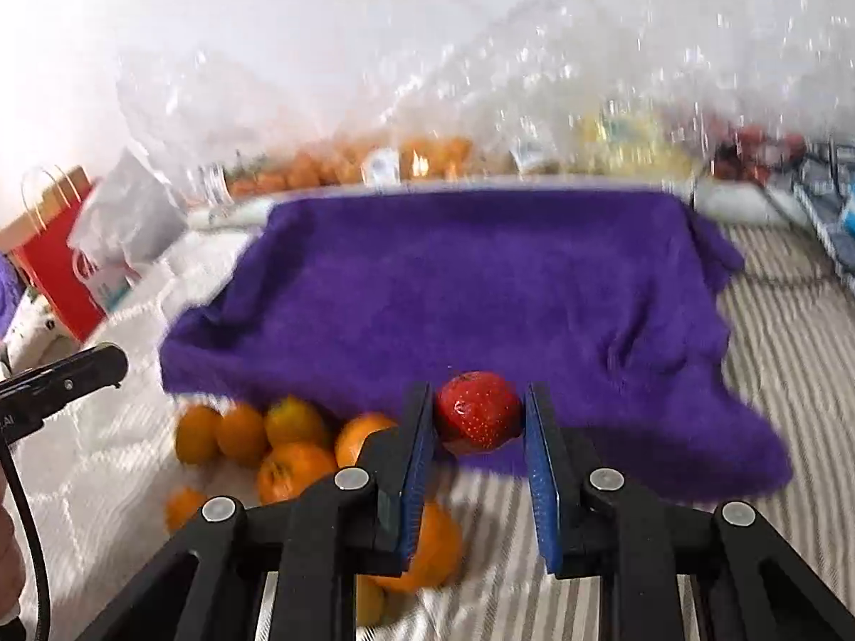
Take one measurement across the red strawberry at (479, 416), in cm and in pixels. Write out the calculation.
True size ≈ 2.2 cm
Endpoints: (469, 372), (487, 452)
Size in pixels = √((487 − 469)² + (452 − 372)²) = 82 px
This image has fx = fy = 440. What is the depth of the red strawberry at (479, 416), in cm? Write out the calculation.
Distance = focal length × true size ÷ size in pixels = 440 × 2.2 ÷ 82 = 11.8 cm
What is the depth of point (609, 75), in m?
0.357
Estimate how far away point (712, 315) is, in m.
0.194
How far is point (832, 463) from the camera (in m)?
0.151
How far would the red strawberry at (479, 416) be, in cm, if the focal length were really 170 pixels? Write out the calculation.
Distance = focal length × true size ÷ size in pixels = 170 × 2.2 ÷ 82 = 4.6 cm
